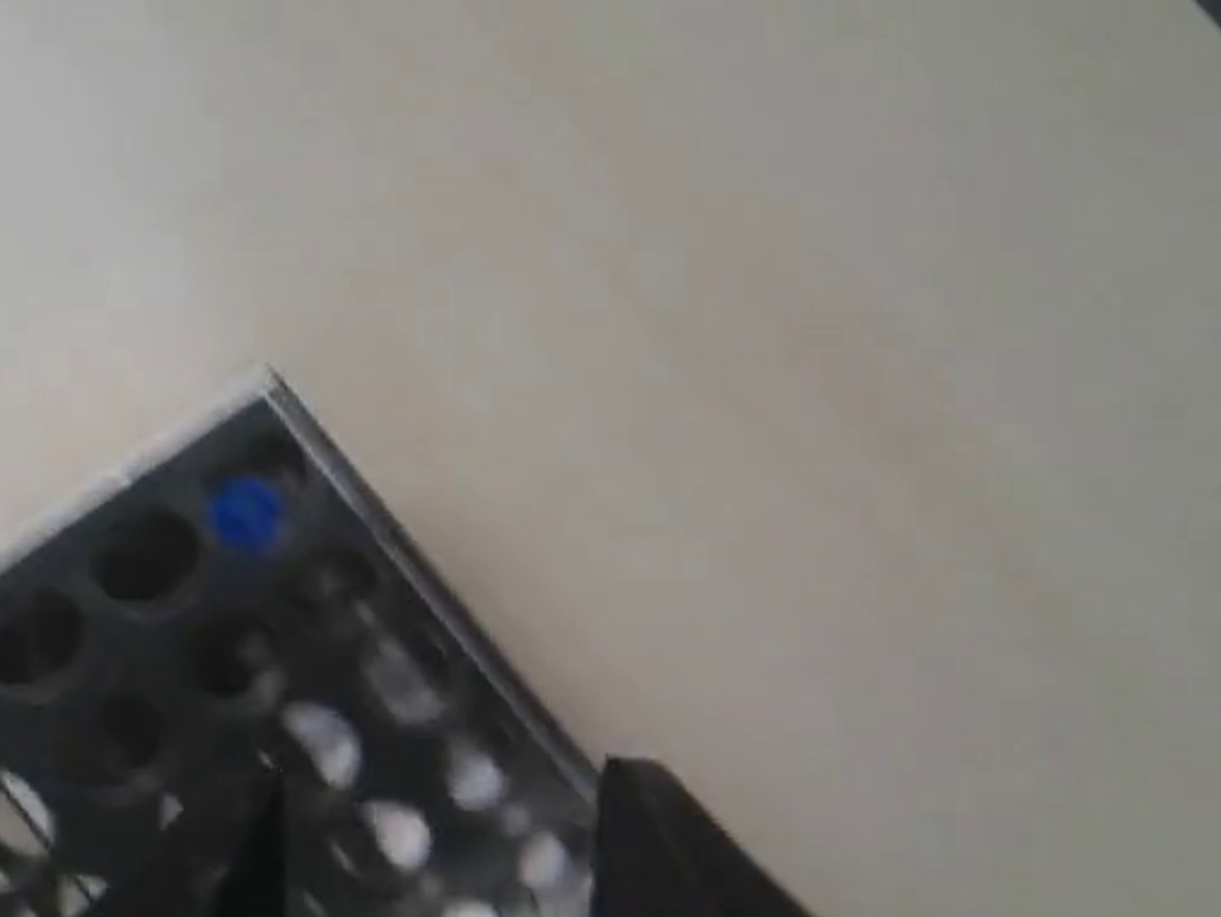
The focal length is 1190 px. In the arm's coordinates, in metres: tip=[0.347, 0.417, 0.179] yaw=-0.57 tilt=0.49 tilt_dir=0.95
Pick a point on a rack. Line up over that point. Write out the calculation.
Rack: pixel (418, 580)
Where the gripper would land: (421, 766)
Offset right in the picture ≈ -0.001 m
Offset up in the picture ≈ 0.036 m
Picture right, in the arm's axes = (cos(yaw), sin(yaw)) = (cos(-0.57), sin(-0.57)) = (0.842, -0.540)
Picture up, in the arm's axes = (-sin(yaw), cos(yaw)) = (0.540, 0.842)
Move = offset right × picture right + offset up × picture up = -0.001 × (0.842, -0.540) + 0.036 × (0.540, 0.842) = (0.019, 0.031) m
Target = tip + move = (0.347, 0.417) + (0.019, 0.031) = (0.366, 0.448) m
Length of the move = √(0.019² + 0.031²) = 0.036 m
Already lined up (within 0.02 m)? 0.036 ≥ 0.02, so no
